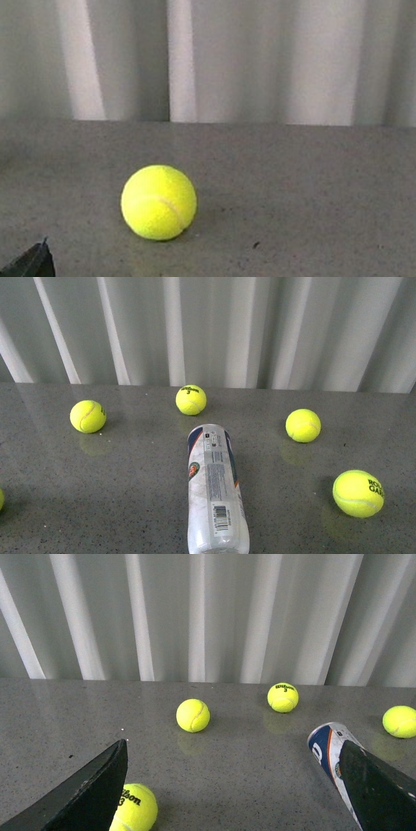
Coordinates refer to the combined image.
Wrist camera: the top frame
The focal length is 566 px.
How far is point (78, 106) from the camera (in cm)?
73.0
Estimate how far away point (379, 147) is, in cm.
67.8
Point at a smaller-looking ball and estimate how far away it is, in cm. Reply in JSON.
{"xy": [160, 201], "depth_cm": 49.0}
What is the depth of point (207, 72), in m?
0.686
